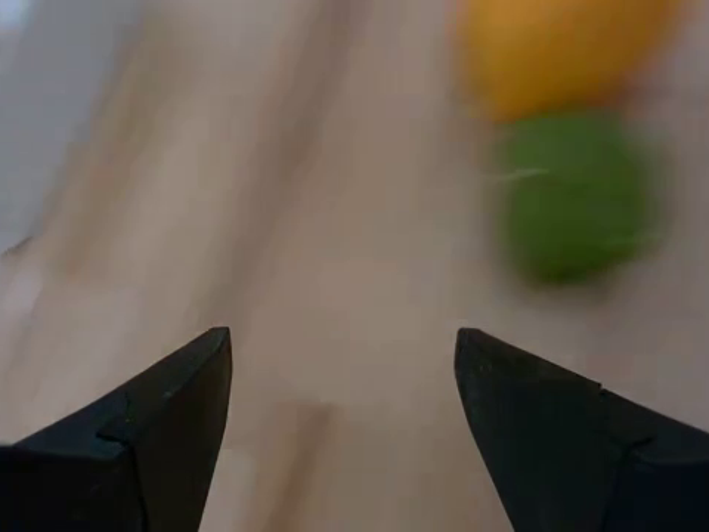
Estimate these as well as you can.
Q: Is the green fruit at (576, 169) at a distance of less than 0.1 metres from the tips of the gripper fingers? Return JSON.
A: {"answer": true}
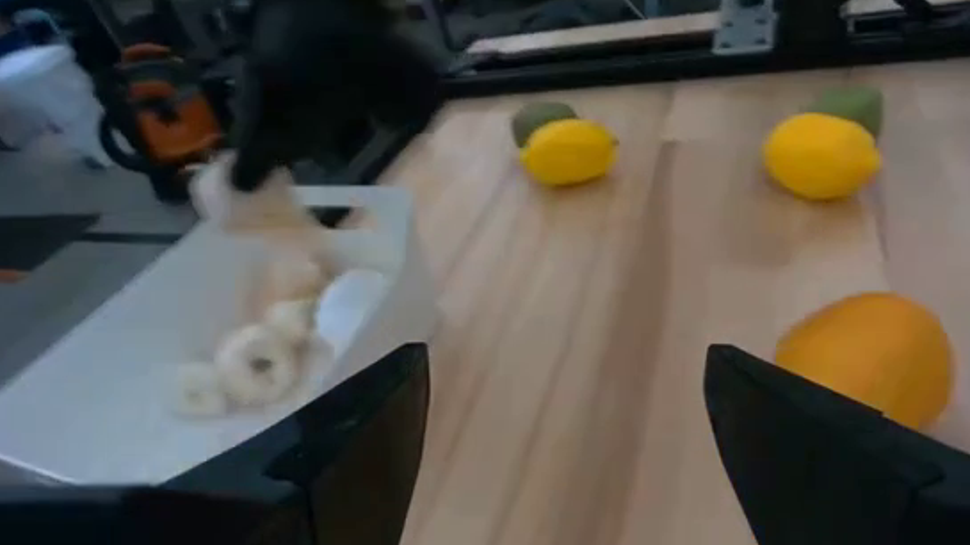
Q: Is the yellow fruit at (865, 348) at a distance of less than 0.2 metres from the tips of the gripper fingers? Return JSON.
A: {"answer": true}
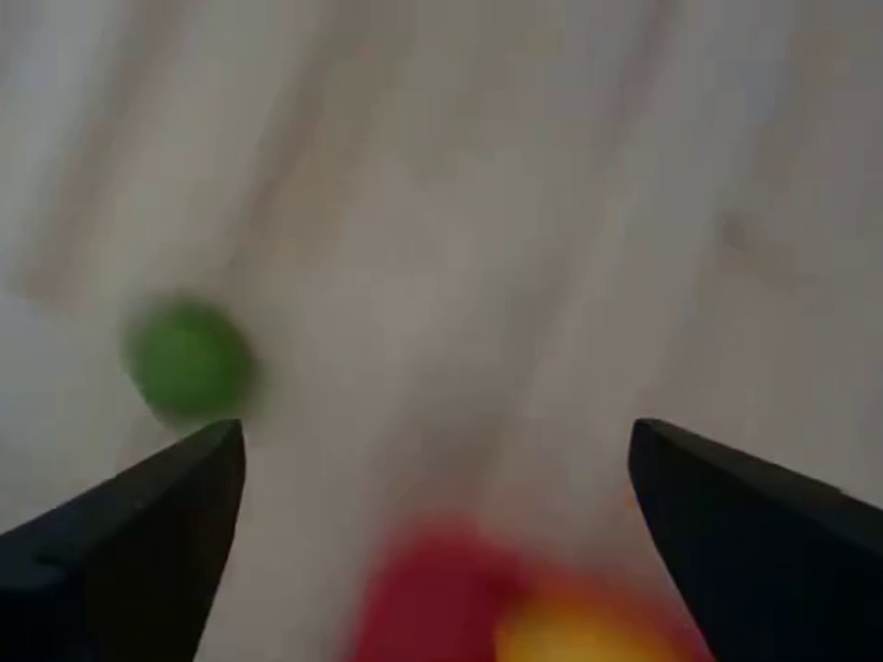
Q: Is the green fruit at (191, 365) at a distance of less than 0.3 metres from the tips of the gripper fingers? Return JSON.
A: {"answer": true}
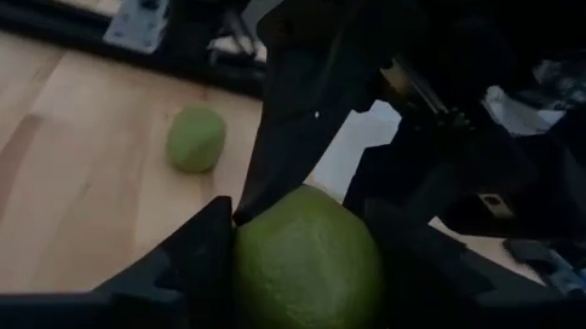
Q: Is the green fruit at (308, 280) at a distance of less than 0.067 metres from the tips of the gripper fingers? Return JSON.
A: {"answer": true}
